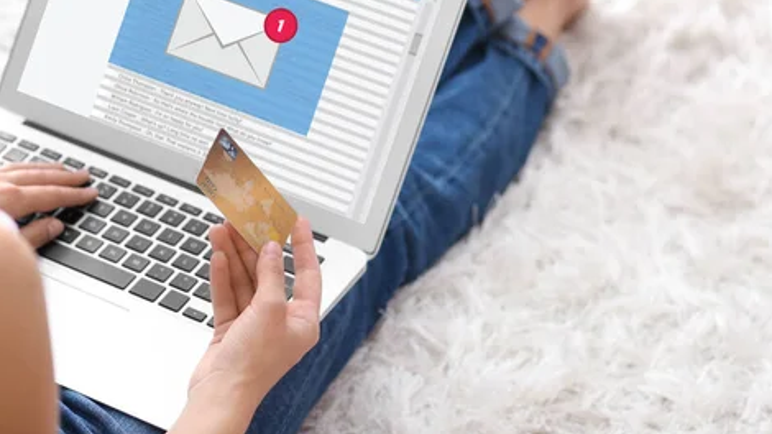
range to the laptop screen: 1.52 meters
Euclidean distance the laptop screen near (234, 33) to the laptop key near (87, 265): 0.22 meters
